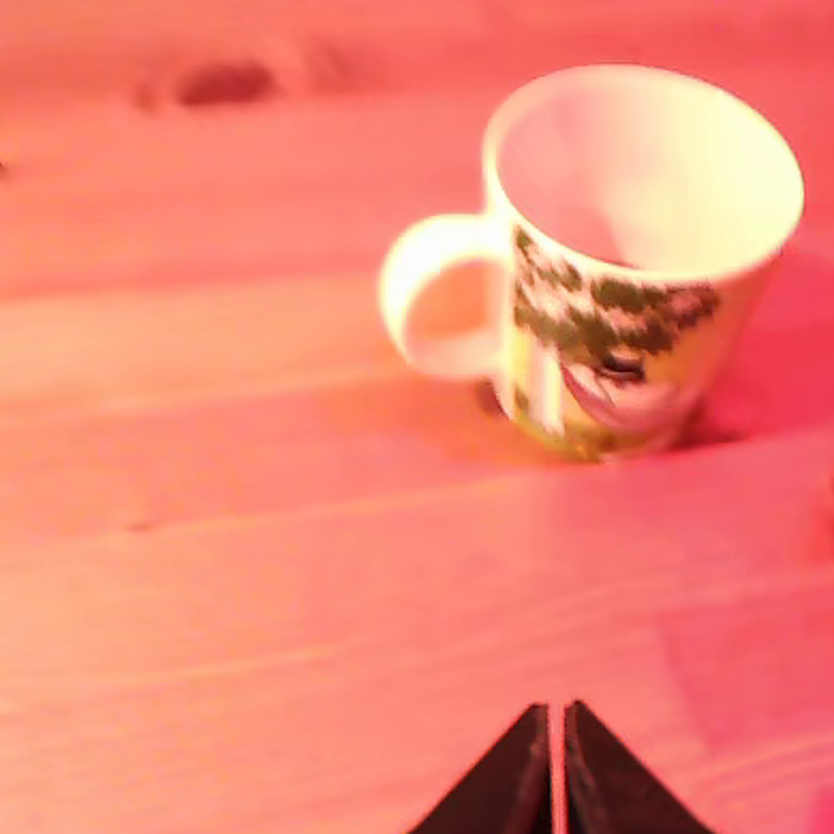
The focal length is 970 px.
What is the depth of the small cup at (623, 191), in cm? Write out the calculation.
True span ≈ 10.4 cm
Opposite edges: (501, 403), (689, 77)
Apparent span = sqrt((689 - 501)^2 + (403 - 77)^2) = 376 px
Distance = focal length * true span / apparent span = 970 * 10.4 / 376 = 26.8 cm
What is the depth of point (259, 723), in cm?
24.1
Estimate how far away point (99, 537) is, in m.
0.27
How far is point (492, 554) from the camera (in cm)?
27.4
